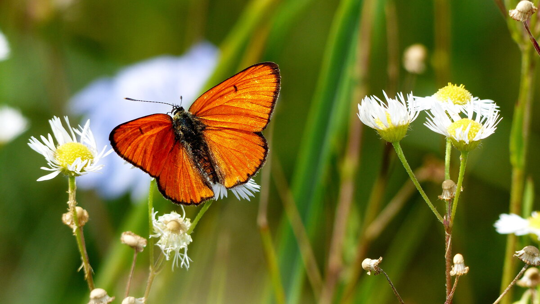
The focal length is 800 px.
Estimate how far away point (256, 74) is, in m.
0.154
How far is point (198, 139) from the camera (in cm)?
16.1
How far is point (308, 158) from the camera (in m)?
0.190
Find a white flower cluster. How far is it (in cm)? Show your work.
Position in the image: (440, 113)
Opposite edges: (359, 112), (500, 119)
Span in the image = √((500 - 359)² + (119 - 112)²) = 141 px
Physical span ≈ 2.5 cm
Distance = focal length · physical span / span in the image = 800 · 2.5 / 141 = 14.2 cm
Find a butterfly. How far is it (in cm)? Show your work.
Position in the image: (204, 137)
Opposite edges: (143, 169), (279, 89)
Span in the image = √((279 - 143)² + (169 - 89)²) = 158 px
Physical span ≈ 3.1 cm
Distance = focal length · physical span / span in the image = 800 · 3.1 / 158 = 15.7 cm
